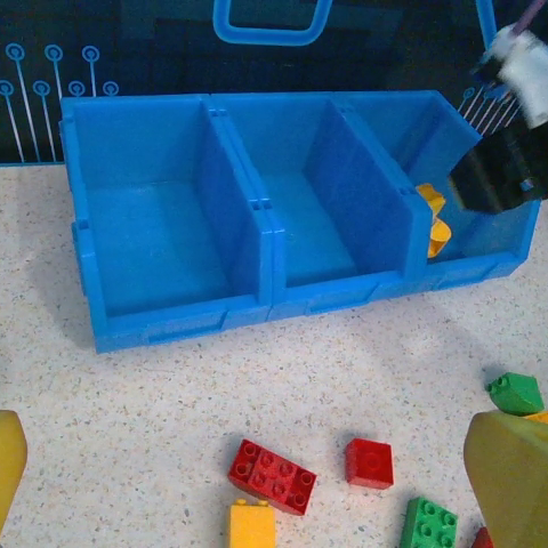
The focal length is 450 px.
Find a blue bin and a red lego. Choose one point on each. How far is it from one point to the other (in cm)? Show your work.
Blue bin: pixel (171, 227), depth ≈ 49.6 cm
Red lego: pixel (260, 473), depth ≈ 33.5 cm
Difference in the image plane ≈ 22.1 cm
Depth difference = 49.6 - 33.5 = 16.1 cm
Distance = √(difference in the image plane² + depth difference²) = √(22.1² + 16.1²) = 27.3 cm
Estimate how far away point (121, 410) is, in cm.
36.9
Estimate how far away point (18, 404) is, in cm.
35.9
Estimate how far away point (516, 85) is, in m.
0.345
